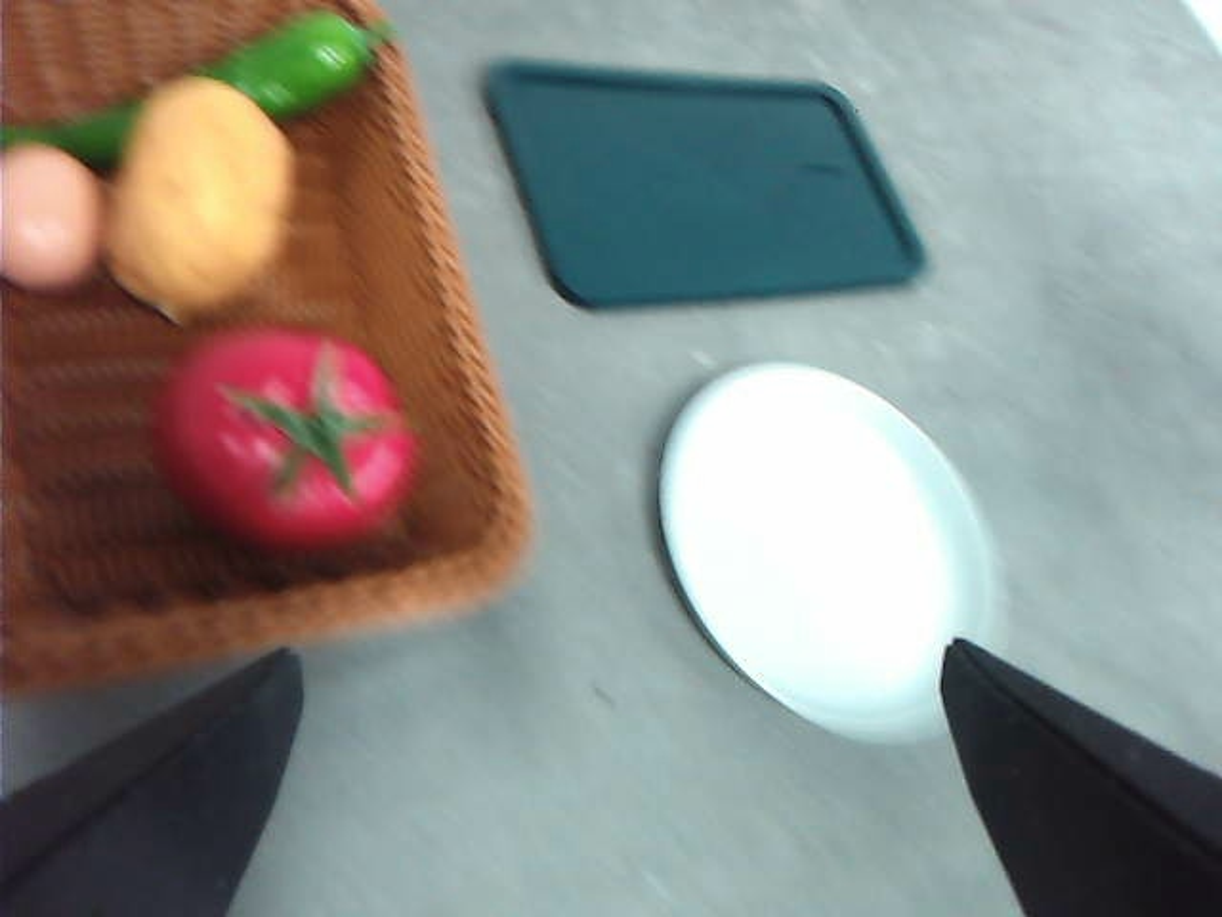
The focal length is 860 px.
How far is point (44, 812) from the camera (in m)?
0.080
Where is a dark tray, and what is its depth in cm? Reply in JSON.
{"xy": [697, 180], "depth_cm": 52.5}
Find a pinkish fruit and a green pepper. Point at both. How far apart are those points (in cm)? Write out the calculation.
Pinkish fruit: at (41, 213), depth: about 31.5 cm
Green pepper: at (289, 62), depth: about 37.3 cm
Gap across the image: about 10.5 cm
Depth gap = 37.3 - 31.5 = 5.8 cm
Total distance = sqrt(gap across the image^2 + depth gap^2) = sqrt(10.5^2 + 5.8^2) = 12.0 cm
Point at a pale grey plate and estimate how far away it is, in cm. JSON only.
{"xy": [825, 543], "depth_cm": 44.2}
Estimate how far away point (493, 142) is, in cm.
47.9
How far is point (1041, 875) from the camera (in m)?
0.098
